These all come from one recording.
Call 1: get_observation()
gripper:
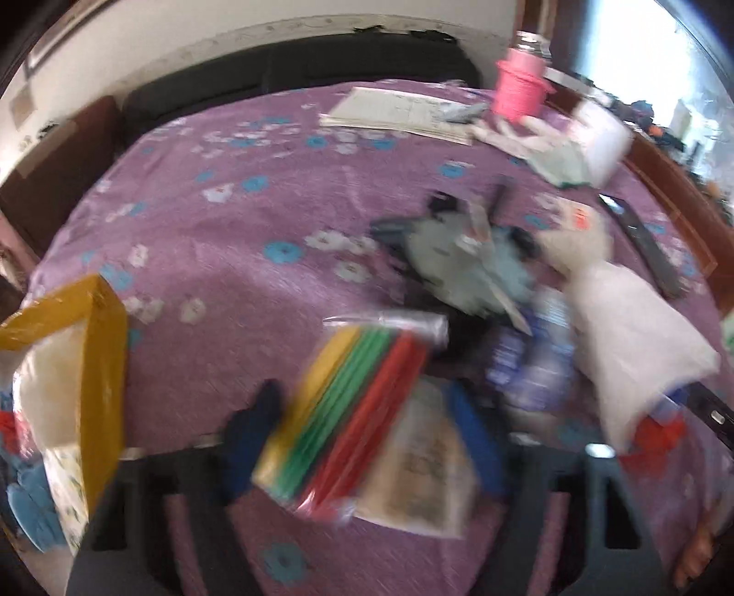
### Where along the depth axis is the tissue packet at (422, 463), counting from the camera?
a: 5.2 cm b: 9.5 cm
b

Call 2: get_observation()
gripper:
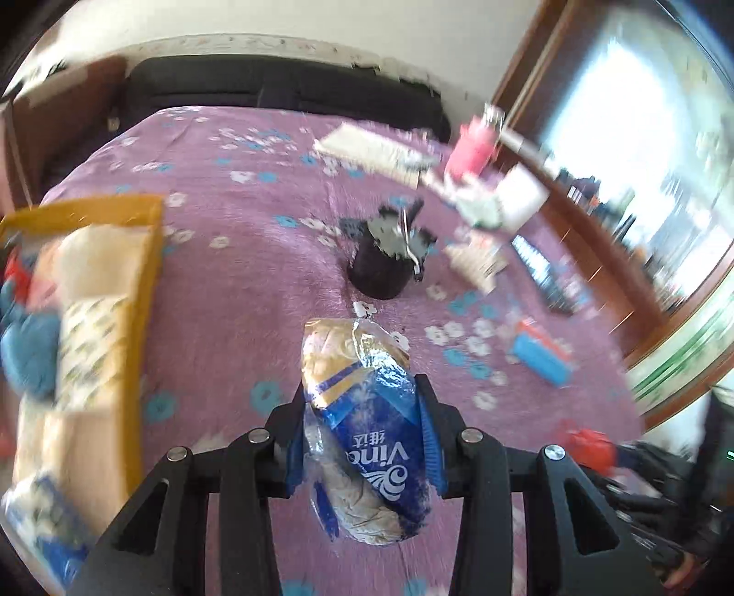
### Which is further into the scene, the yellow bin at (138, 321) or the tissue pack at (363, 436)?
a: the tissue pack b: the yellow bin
b

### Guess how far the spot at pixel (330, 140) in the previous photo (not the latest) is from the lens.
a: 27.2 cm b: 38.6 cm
a

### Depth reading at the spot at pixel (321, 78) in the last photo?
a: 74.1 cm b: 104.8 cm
b

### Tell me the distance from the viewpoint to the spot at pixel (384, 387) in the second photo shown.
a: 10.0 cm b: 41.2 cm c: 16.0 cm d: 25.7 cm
a

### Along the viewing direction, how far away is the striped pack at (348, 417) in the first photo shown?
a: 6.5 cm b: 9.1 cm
b

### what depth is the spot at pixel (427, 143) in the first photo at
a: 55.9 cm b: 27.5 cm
b

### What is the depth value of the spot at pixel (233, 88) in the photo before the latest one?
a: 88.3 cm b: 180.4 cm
a

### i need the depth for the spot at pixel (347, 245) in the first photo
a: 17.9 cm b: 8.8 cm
a

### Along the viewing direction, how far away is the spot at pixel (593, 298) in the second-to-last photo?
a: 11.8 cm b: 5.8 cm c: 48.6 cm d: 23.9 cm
a

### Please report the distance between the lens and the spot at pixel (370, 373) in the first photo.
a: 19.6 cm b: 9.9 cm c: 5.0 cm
b

